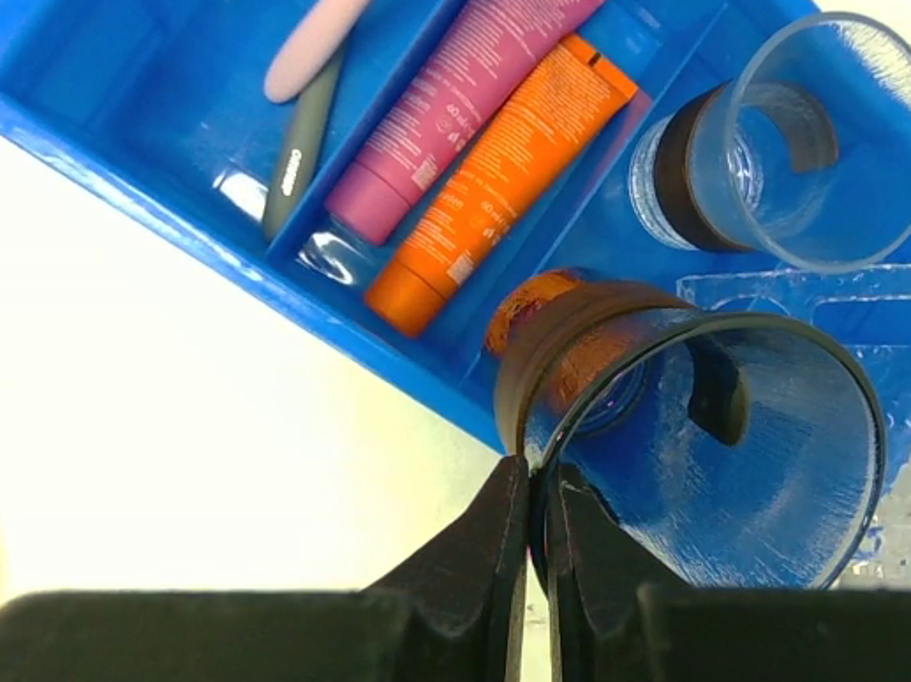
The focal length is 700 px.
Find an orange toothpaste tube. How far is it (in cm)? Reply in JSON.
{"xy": [575, 90], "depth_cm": 29.8}
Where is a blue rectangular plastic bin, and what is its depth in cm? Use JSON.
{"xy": [127, 67], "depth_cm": 25.5}
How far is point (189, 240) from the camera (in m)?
0.21
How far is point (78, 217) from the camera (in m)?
0.28
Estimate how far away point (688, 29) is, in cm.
29.1
